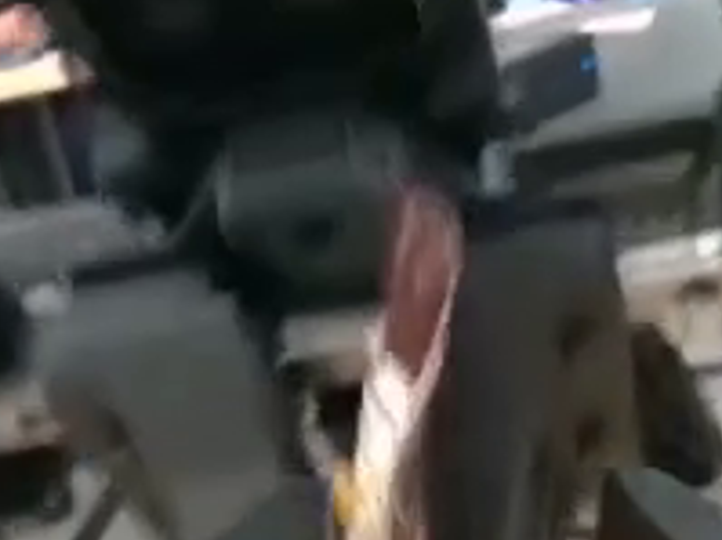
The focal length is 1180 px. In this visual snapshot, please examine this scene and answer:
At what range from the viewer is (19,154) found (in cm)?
288.7

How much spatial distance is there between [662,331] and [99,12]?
0.094 metres

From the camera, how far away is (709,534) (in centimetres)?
8.8

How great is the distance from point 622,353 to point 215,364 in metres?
0.054

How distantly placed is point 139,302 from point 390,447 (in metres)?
0.059

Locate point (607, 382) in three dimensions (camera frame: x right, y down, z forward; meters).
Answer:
(0.034, 0.016, 0.161)

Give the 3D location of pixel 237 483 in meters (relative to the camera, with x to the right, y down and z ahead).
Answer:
(-0.016, 0.027, 0.148)

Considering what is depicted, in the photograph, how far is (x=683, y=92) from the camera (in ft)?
3.004

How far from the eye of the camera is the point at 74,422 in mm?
158

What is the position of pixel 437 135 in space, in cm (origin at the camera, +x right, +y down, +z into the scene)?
(1.1, -1.9, 16.8)

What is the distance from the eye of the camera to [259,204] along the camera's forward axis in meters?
0.159

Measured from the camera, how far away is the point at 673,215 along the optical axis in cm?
17.0

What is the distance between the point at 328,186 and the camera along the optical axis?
159 millimetres

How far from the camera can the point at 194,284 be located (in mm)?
159

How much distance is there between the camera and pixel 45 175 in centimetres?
290.6
